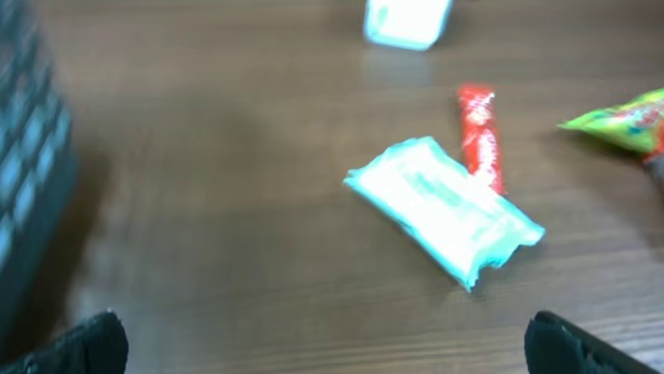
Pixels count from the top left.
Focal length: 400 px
Question: Of the scanner at [409, 5] and the red stick pack at [479, 136], which has the smaller depth?
Answer: the red stick pack

Question: Depth of the pale blue packet at [444, 210] from the viewer, in centimetres?
Answer: 28.0 cm

Question: How far does the camera sit from the candy bag at [654, 125], in centimetres?
Answer: 34.5 cm

Question: Along the viewing direction, how far away is the spot at [21, 101], in centimetres?
Answer: 24.1 cm

Question: In this picture, how far from the camera is the spot at [44, 95], in centimetres?
Answer: 27.0 cm

Question: Depth of the spot at [148, 88] from the viewer, in centimetres?
Answer: 40.3 cm

Question: Where along the depth axis is the spot at [207, 52], counting from the camera, in centimetres?
Answer: 45.4 cm

